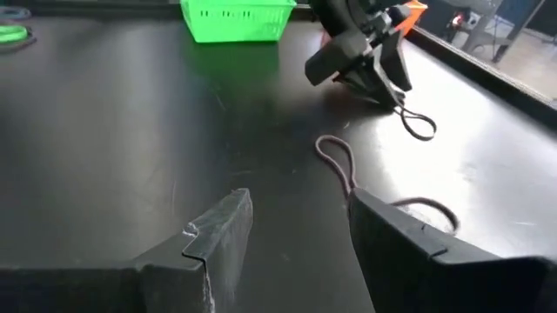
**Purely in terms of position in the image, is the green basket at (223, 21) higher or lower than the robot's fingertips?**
higher

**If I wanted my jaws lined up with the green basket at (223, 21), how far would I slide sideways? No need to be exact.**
8 cm left

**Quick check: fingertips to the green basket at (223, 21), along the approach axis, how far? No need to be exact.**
32 cm

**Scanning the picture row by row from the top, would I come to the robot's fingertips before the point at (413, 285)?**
yes

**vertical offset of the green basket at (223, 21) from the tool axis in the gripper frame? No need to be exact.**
9 cm up

